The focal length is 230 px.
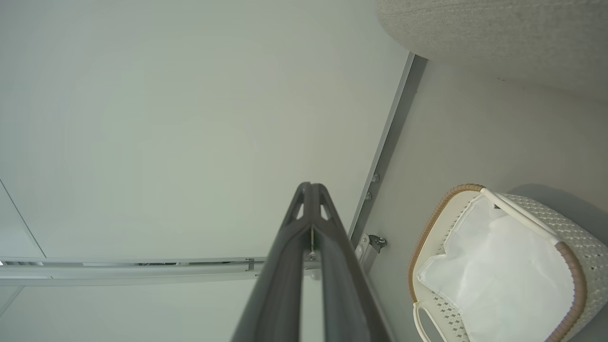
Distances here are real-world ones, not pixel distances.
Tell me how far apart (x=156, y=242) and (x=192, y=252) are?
5.33 inches

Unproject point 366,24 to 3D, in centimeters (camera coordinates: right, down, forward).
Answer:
(16.1, -42.6, 59.2)

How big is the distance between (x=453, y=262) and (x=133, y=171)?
2.969 feet

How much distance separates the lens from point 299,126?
72.0cm

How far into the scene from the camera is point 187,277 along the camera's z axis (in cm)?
88.3

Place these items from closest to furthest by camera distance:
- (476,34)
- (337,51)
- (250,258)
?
(476,34), (337,51), (250,258)

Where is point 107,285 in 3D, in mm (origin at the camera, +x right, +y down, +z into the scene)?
(-693, 342, 773)

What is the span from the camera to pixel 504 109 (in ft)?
1.551

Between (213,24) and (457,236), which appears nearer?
(457,236)

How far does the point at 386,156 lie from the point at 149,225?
3.047 ft

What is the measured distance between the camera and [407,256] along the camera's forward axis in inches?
29.38

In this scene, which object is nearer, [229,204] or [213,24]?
[213,24]

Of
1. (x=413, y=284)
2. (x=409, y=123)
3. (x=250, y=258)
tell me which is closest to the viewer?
(x=413, y=284)

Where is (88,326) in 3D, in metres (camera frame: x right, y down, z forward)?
(-0.769, 0.492, 0.765)

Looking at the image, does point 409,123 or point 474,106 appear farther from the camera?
point 409,123

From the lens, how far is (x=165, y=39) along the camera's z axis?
1.819 feet

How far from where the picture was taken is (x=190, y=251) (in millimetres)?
919

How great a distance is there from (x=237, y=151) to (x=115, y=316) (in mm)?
722

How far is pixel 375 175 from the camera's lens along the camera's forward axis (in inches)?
33.42

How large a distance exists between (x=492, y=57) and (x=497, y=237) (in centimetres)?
34.9

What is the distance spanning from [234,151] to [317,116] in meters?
0.285

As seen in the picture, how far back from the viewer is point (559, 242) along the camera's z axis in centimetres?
25.9

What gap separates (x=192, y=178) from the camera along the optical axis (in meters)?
0.759
